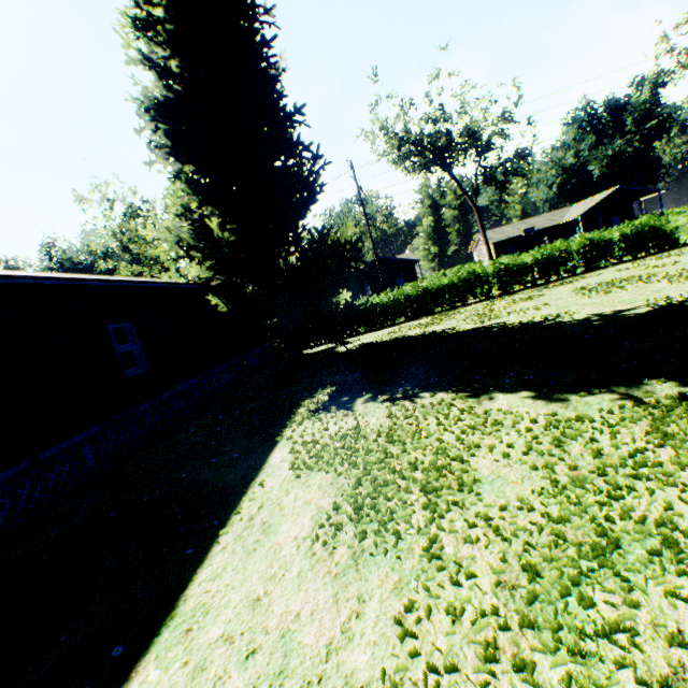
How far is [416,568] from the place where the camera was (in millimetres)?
3031

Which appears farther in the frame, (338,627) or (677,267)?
(677,267)

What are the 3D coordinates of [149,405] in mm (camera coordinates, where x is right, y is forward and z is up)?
(-6033, 10695, -1922)

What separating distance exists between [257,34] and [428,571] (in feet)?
55.1

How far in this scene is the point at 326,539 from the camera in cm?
368

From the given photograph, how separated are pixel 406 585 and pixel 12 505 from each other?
971cm

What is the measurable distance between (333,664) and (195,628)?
4.72 ft

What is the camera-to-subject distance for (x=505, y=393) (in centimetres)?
623

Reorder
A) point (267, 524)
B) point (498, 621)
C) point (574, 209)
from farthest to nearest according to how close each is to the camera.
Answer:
point (574, 209), point (267, 524), point (498, 621)

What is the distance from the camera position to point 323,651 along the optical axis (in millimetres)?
2533

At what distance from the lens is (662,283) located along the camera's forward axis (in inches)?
459

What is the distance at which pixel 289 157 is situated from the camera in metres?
13.0

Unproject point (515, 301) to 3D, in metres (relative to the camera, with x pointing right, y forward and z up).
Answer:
(8.27, 16.59, 2.05)

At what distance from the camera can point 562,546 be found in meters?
2.78

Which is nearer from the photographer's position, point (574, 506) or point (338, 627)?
point (338, 627)

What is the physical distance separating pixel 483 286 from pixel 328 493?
19930 mm

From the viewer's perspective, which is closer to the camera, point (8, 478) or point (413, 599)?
point (413, 599)

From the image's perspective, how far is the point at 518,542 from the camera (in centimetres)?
300

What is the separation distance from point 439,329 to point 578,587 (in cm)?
1330

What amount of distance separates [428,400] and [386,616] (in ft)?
15.3

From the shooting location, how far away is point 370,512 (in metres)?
3.94

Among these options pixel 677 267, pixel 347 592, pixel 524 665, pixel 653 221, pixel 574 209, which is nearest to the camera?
pixel 524 665

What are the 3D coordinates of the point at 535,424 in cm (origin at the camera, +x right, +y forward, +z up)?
(272, 488, -114)
